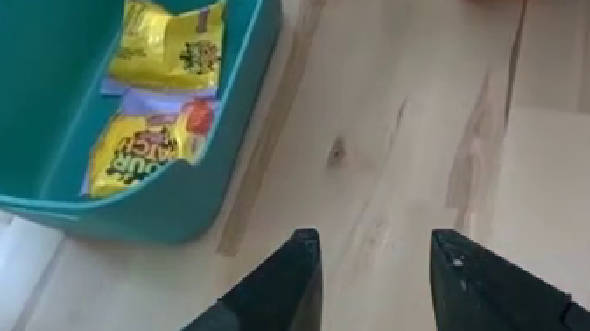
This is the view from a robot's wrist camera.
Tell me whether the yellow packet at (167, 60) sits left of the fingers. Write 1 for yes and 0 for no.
1
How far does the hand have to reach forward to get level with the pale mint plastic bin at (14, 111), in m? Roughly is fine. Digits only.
0.21
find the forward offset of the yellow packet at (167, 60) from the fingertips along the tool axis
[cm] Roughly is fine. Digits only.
24
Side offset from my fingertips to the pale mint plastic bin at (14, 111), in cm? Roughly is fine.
left: 19
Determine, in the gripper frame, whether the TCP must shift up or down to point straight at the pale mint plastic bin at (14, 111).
down
